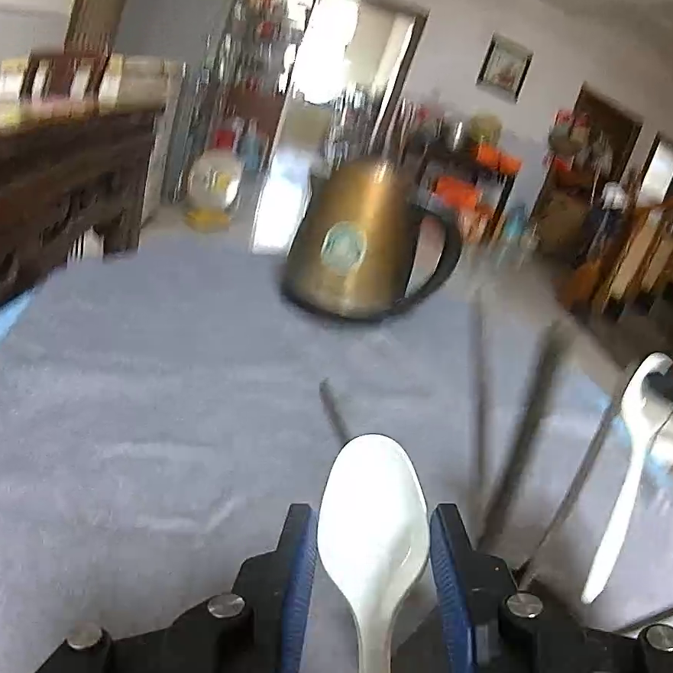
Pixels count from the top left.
### On screen, must the grey cloth at pixel x=132, y=444 move down or up to reach the brass electric kettle at pixel x=349, y=265?
A) down
B) up
B

### Does the brass electric kettle at pixel x=349, y=265 measure under 30 cm across?
A) No
B) Yes
B

### Which direction in the image, down or up, should the white spoon at pixel x=374, y=509 be moved toward the brass electric kettle at pixel x=349, y=265?
A) up
B) down
A

### When the grey cloth at pixel x=132, y=444 is moved to the white spoon at pixel x=374, y=509, does it go right or left in the photo?
A) right
B) left
A

### in the frame, does the grey cloth at pixel x=132, y=444 sit left or right of the brass electric kettle at pixel x=349, y=265?
A) left
B) right
A

### For the brass electric kettle at pixel x=349, y=265 to reach the grey cloth at pixel x=132, y=444, which depth direction relative to the camera is needed: farther or closer?
A) farther
B) closer
B

### If the grey cloth at pixel x=132, y=444 stays put, does the white spoon at pixel x=374, y=509 need a nudge closer to the camera or farther from the camera to meet it?
A) closer
B) farther
B

